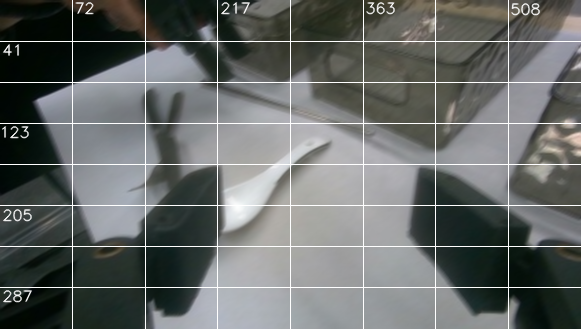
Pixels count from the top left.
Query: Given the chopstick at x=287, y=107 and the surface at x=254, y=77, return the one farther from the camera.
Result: The surface at x=254, y=77.
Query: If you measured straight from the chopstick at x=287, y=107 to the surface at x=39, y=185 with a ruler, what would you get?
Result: About 62.7 inches.
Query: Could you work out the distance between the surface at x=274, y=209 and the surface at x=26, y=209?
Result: About 61.8 inches.
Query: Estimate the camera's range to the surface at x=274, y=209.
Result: About 9.0 inches.
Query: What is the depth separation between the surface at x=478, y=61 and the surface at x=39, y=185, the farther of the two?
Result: About 46.6 inches.
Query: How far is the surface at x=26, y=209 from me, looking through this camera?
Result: About 51.0 inches.
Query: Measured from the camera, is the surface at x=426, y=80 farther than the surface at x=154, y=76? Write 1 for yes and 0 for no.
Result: 0
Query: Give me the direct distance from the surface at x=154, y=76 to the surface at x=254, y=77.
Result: About 6.3 inches.
